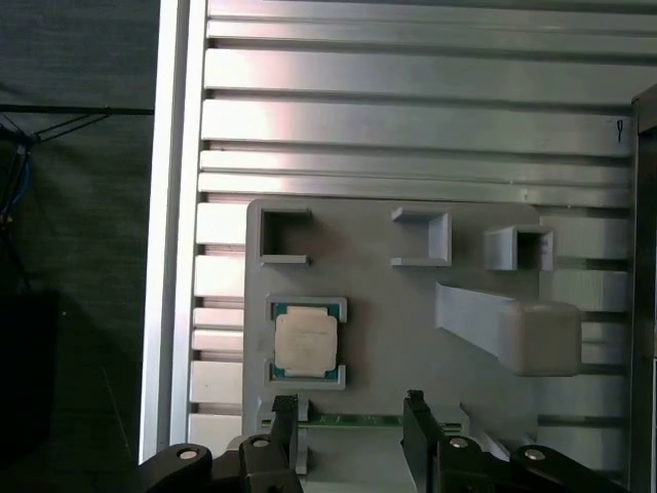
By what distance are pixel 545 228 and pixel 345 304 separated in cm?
14.1

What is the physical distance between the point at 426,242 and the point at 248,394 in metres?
0.171

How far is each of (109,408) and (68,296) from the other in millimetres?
341

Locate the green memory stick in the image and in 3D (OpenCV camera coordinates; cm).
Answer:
(354, 419), at (2.0, 11.9, 28.6)

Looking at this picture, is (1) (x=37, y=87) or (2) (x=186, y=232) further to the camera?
(1) (x=37, y=87)

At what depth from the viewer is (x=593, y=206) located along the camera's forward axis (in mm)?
308

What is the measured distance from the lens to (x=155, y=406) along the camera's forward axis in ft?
1.001

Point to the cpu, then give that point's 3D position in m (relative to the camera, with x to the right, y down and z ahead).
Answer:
[306,343], at (-0.014, 0.064, 0.283)

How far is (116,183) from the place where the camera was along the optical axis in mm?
1177

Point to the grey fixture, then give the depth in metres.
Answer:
(411, 348), 0.298 metres

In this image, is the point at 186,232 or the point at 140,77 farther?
the point at 140,77

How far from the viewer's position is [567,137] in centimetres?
30.9

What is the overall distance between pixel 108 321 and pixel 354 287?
3.566ft

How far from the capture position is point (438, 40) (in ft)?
1.021

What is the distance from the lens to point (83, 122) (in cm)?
109.7

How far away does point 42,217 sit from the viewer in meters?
1.172

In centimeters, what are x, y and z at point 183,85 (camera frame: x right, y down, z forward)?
(-11.1, -12.8, 31.4)

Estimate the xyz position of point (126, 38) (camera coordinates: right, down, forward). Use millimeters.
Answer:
(-591, -628, 1192)

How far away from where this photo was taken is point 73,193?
1.176m

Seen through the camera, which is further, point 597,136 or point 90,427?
point 90,427
